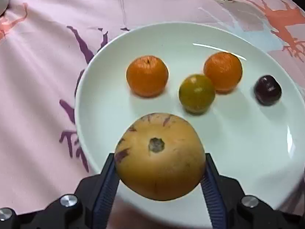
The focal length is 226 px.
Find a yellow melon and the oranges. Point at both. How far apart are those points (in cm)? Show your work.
Yellow melon: pixel (160, 156), depth ~ 10.0 cm
Oranges: pixel (147, 75), depth ~ 22.7 cm
Gap in the image plane ~ 5.2 cm
Depth gap = 22.7 - 10.0 = 12.7 cm
Total distance = sqrt(gap in the image plane**2 + depth gap**2) = sqrt(5.2**2 + 12.7**2) = 13.7 cm
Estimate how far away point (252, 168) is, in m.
0.208
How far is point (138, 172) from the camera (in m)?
0.098
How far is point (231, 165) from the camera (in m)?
0.208
